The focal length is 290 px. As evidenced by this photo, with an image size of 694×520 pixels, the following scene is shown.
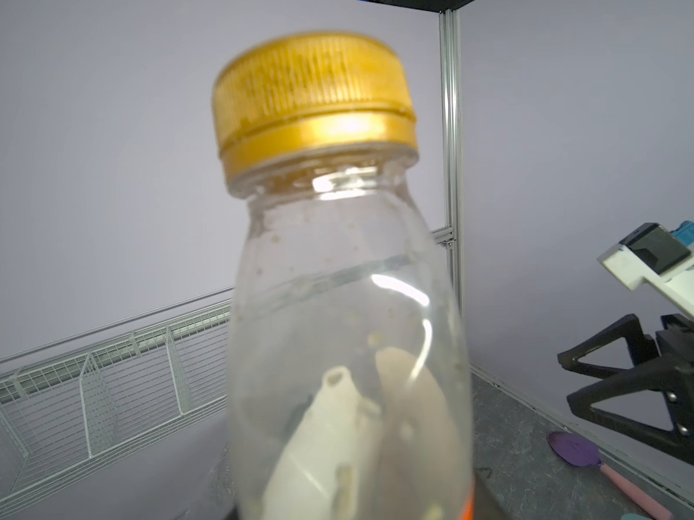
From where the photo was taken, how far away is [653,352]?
261 millimetres

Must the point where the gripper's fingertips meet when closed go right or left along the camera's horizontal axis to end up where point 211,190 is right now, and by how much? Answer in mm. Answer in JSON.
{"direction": "left", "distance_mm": 260}

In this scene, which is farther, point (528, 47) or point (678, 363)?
point (528, 47)

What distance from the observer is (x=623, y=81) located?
48.8cm

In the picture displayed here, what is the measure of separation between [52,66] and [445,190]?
84.3 cm

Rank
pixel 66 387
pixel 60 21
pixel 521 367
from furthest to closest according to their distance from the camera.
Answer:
pixel 521 367 > pixel 66 387 > pixel 60 21

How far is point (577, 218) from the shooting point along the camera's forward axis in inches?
23.69

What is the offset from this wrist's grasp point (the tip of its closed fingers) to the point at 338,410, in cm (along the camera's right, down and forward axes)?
(-0.5, -2.4, -4.1)

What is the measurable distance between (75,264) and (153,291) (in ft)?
0.373

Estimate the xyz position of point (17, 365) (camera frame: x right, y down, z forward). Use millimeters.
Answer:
(-512, 154, 483)

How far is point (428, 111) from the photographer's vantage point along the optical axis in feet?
2.574

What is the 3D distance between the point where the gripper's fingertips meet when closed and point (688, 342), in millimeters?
261

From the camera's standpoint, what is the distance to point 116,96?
1.570 feet

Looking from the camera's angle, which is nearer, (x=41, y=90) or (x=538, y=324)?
(x=41, y=90)

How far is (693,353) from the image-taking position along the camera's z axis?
0.184 metres

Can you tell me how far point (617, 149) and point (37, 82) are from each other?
0.951 m

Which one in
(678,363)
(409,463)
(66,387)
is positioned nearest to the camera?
(409,463)

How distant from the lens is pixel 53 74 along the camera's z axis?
0.441 metres

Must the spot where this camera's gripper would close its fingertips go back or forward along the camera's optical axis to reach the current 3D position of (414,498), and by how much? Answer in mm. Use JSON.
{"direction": "back", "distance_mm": 35}

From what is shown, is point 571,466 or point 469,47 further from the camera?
point 469,47

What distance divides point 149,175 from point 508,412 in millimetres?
929

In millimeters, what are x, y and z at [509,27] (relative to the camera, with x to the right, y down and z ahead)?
(367, -490, 634)

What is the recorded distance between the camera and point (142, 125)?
50.0 cm

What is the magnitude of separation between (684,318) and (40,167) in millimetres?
793

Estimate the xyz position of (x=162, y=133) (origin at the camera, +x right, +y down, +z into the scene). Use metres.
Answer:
(-0.315, -0.204, 0.515)

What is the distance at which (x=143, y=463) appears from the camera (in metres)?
0.604

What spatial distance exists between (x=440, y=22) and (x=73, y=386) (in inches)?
42.36
